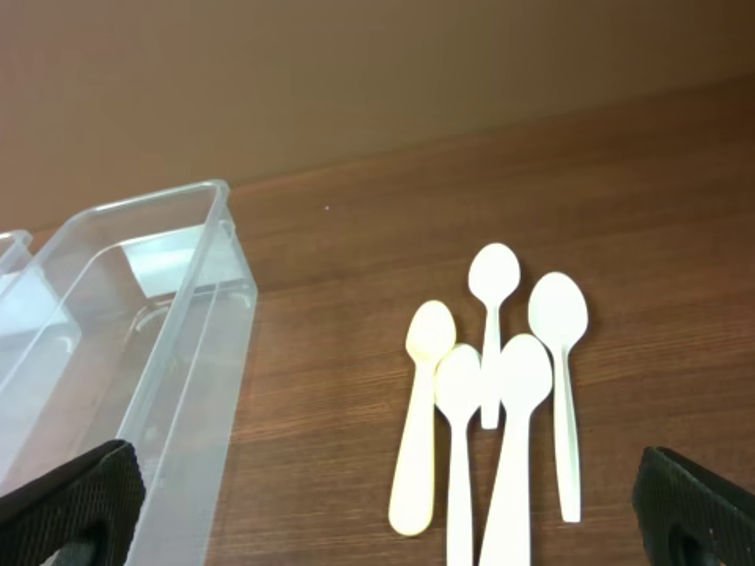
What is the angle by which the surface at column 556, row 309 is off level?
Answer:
12 degrees
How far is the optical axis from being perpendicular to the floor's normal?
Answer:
37 degrees
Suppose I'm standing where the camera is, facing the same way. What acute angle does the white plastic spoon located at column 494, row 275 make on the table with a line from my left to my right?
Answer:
72 degrees
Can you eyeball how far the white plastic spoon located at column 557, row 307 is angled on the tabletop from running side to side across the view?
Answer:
84 degrees
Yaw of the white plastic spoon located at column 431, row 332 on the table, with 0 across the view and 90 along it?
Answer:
77 degrees
